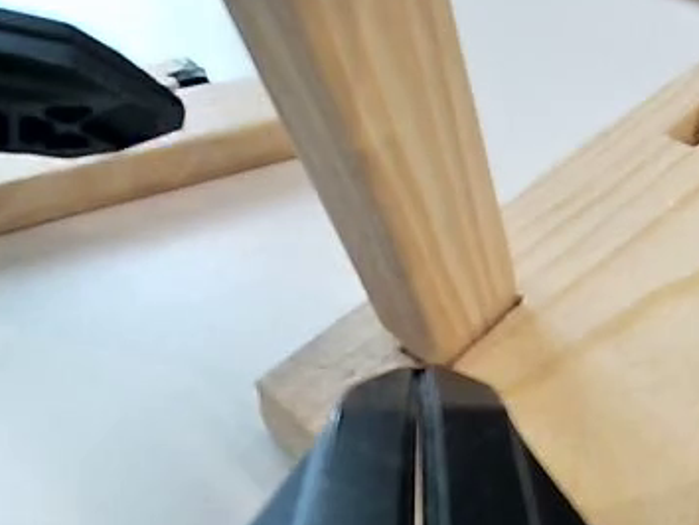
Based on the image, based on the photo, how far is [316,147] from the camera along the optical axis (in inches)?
4.51

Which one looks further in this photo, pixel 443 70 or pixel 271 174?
pixel 271 174

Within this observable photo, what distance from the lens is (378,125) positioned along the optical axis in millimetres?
105

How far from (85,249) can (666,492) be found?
0.664 ft

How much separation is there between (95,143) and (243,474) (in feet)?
0.31

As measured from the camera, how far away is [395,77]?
105 mm

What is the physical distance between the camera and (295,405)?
139 millimetres

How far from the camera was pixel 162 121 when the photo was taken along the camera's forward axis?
0.17m

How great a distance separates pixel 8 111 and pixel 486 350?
0.420ft

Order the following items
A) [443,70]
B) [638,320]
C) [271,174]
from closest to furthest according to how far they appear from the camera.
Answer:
[443,70], [638,320], [271,174]

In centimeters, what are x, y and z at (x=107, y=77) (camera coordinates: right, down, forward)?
(-5.8, -4.4, 16.2)

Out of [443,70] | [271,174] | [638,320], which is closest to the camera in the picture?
[443,70]

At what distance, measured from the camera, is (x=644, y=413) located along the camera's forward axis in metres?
0.12

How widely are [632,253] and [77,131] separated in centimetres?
15.0

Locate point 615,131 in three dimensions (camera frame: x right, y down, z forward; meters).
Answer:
(0.093, -0.045, 0.213)

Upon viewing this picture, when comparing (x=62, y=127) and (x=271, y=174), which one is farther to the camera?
(x=271, y=174)

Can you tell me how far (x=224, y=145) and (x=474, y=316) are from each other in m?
0.15

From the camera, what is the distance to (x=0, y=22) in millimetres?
155

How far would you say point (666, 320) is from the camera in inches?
5.58

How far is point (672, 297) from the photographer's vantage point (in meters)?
0.15

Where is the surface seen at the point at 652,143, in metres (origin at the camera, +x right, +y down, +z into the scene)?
(0.103, -0.040, 0.205)

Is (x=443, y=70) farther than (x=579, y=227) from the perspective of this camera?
No
